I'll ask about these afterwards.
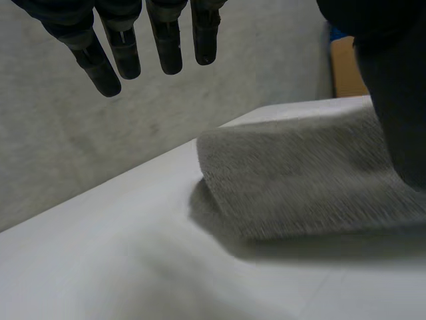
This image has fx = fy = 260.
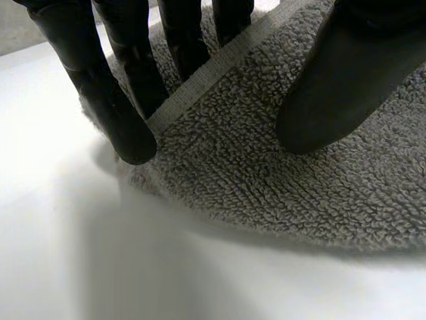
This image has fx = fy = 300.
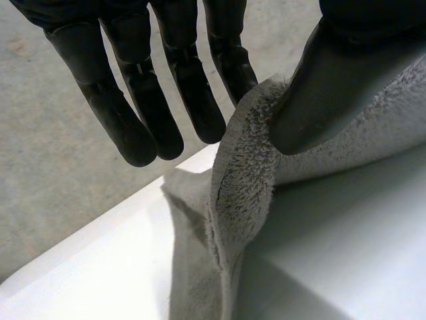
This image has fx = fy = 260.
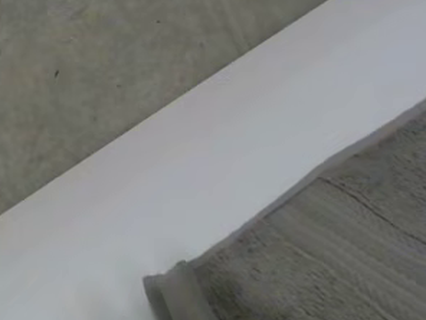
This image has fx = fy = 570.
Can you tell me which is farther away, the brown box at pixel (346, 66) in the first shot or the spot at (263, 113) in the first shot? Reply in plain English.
Comparing the brown box at pixel (346, 66) in the first shot with the spot at (263, 113) in the first shot, the object at greater depth is the brown box at pixel (346, 66) in the first shot.
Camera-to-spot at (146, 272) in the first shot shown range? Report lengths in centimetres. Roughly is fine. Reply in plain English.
The distance between the camera and the spot at (146, 272) in the first shot shown comes out to 29 cm.
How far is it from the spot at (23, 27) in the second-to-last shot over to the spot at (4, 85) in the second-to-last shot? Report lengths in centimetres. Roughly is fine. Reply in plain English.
The Euclidean distance from the spot at (23, 27) in the second-to-last shot to the spot at (4, 85) in the second-to-last shot measures 13 cm.
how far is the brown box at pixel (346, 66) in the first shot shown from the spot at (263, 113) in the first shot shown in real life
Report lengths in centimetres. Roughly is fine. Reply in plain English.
Straight-line distance, the spot at (263, 113) in the first shot shown to the brown box at pixel (346, 66) in the first shot shown: 61 cm.
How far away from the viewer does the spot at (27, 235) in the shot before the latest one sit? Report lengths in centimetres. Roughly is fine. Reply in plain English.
Measured from the camera, the spot at (27, 235) in the shot before the latest one is 59 cm away.
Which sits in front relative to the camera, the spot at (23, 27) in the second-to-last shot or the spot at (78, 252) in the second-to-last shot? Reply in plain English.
Of the spot at (23, 27) in the second-to-last shot and the spot at (78, 252) in the second-to-last shot, the one in front from the camera's view is the spot at (78, 252) in the second-to-last shot.
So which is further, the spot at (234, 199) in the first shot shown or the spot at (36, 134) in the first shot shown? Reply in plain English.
Between the spot at (36, 134) in the first shot shown and the spot at (234, 199) in the first shot shown, the one that lies farther from the camera is the spot at (36, 134) in the first shot shown.
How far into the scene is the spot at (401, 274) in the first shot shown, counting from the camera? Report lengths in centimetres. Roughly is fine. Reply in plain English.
The distance between the lens and the spot at (401, 274) in the first shot shown is 22 cm.
